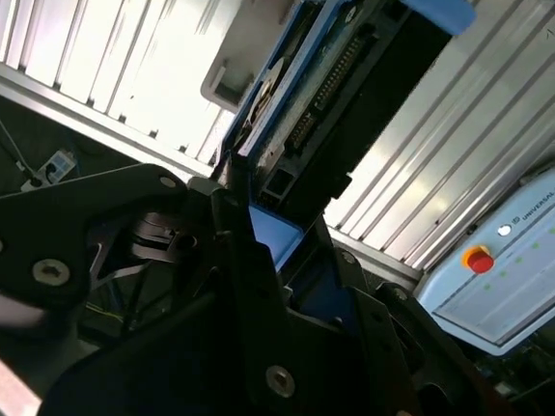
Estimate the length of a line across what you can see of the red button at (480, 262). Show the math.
Physical size: about 3.0 cm
Edge pixels: (471, 255), (489, 269)
Size in pixels = sqrt((489 - 471)^2 + (269 - 255)^2) = 23 px
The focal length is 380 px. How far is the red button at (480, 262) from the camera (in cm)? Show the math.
Depth = focal length * physical size / size in pixels = 380 * 3.0 / 23 = 49.6 cm
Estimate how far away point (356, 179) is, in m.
0.50
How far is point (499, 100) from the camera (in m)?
0.46
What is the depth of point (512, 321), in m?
0.59
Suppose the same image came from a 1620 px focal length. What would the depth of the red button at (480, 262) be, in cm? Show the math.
Depth = focal length * physical size / size in pixels = 1620 * 3.0 / 23 = 211.3 cm
